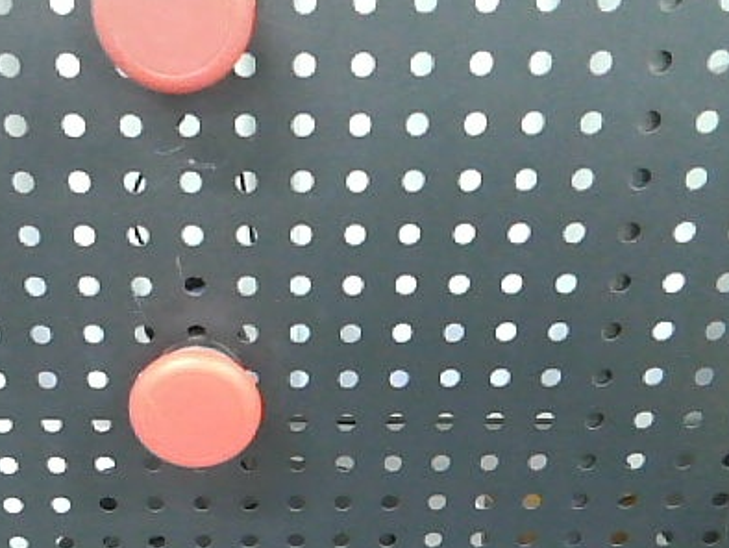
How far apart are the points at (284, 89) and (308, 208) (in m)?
0.033
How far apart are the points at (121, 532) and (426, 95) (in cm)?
17.1
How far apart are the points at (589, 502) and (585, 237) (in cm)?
9.5
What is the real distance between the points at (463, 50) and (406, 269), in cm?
6.2
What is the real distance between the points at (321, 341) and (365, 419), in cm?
3.1
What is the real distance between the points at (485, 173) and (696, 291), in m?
0.077
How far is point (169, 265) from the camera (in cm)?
26.9
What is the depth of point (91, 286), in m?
0.272
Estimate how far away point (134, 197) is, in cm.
26.0
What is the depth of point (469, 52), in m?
0.243
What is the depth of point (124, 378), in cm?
28.5
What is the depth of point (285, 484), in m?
0.303
